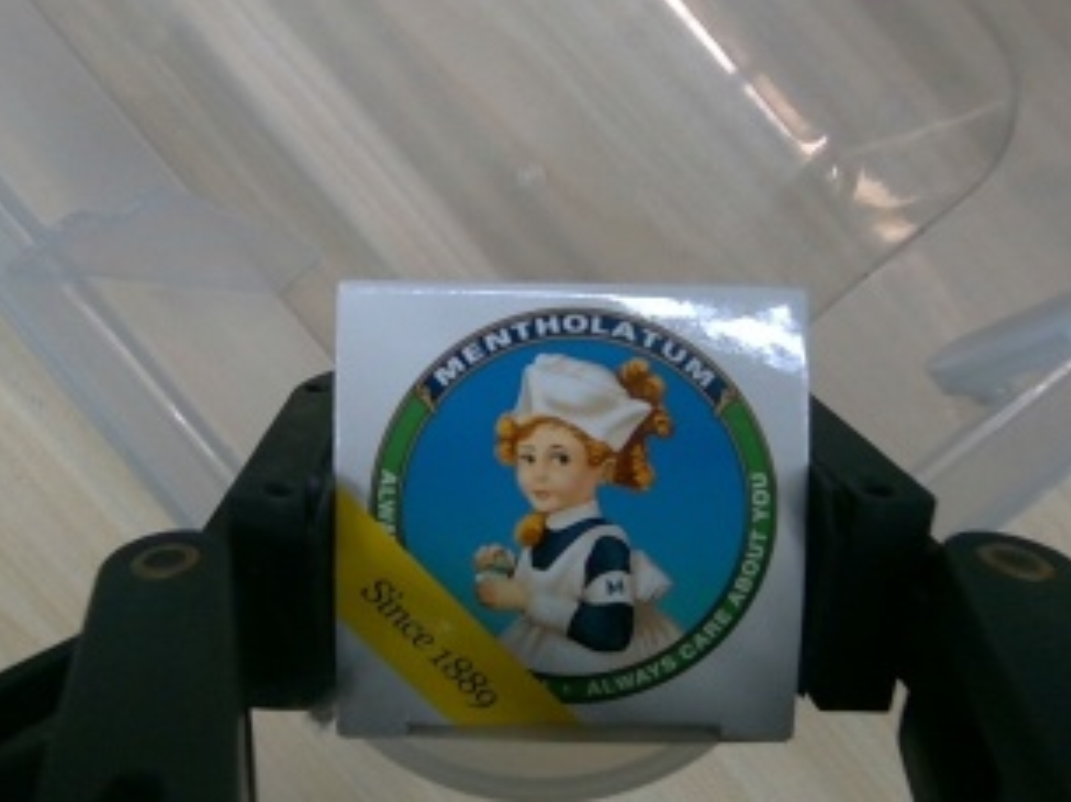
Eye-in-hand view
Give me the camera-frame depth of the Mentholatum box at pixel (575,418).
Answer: 78 millimeters
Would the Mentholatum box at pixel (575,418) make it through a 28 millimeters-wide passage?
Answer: no
